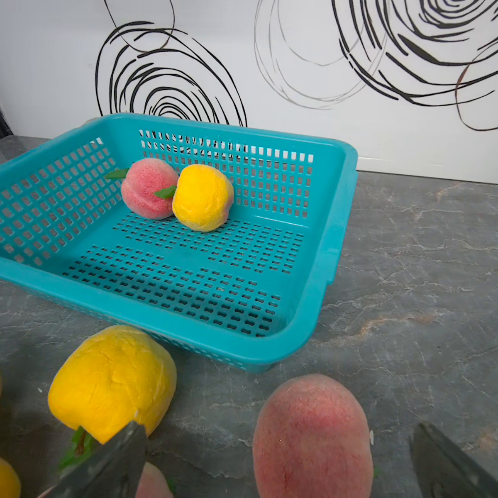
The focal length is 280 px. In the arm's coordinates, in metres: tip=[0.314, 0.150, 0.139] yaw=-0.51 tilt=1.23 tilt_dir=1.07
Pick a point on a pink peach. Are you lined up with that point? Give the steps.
Pink peach: pixel (311, 435)
Going straight down, the gripper lands at: (295, 454)
Gap right in the picture ≈ 0.009 m
Gap up in the picture ≈ 0.008 m
Picture right, in the arm's axes = (cos(yaw), sin(yaw)) = (cos(-0.51), sin(-0.51)) = (0.873, -0.488)
Picture up, in the arm's axes = (-sin(yaw), cos(yaw)) = (0.488, 0.873)
Move = gap right * picture right + gap up * picture up = 0.009 * (0.873, -0.488) + 0.008 * (0.488, 0.873) = (0.012, 0.003) m
Goal = tip + move = (0.314, 0.150) + (0.012, 0.003) = (0.326, 0.153) m
Distance to move = sqrt(0.012^2 + 0.003^2) = 0.012 m
Lined up (within 0.02 m)? 0.012 < 0.02, so yes
